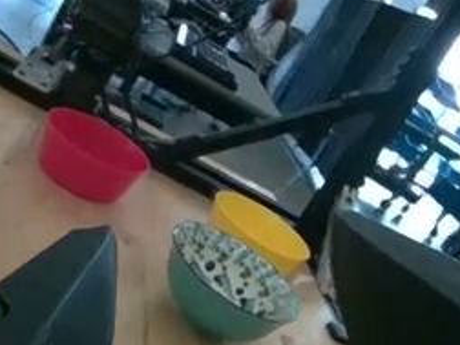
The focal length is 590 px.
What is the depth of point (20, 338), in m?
0.063
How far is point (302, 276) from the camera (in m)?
0.702
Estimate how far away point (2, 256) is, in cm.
41.7
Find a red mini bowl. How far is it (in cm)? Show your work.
Location: (95, 161)
Endpoints: (43, 135), (135, 180)
Size in pixels = sqrt((135 - 43)^2 + (180 - 135)^2) = 102 px
Actual size: about 9.9 cm
Distance from the camera = focal length * actual size / size in pixels = 590 * 9.9 / 102 = 57.3 cm
